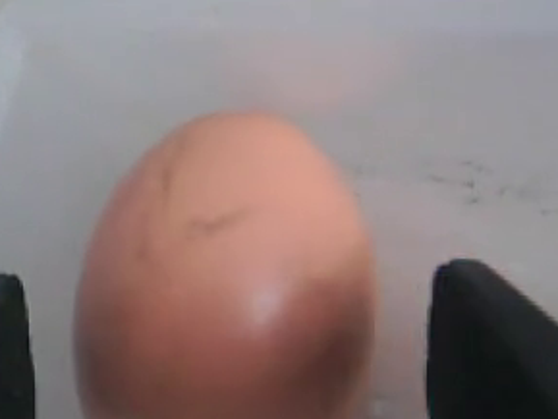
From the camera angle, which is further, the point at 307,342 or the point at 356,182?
the point at 356,182

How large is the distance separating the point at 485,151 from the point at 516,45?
0.02 metres

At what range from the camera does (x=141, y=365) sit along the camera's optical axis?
11.9 cm

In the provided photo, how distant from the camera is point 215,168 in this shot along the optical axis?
5.01 inches

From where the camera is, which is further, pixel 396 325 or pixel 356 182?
pixel 356 182

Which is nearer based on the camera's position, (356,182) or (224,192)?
(224,192)

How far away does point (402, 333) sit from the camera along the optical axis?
10.9 centimetres

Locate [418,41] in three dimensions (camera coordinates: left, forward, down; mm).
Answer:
(-24, 165, -29)

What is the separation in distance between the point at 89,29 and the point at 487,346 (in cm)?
6.4

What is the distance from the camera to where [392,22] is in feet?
0.55

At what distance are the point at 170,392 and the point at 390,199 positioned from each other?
5.7cm

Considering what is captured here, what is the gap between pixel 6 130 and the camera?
12.8 centimetres

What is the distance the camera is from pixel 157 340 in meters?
0.12

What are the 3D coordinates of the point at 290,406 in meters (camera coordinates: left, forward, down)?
(-0.001, 0.119, 0.023)

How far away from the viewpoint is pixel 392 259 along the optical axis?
156 mm

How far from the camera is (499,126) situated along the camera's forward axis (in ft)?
0.51

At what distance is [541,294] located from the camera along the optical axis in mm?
145

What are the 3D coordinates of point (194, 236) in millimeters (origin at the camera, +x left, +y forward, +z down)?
(11, 123, 3)

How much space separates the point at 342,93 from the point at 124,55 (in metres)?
0.04
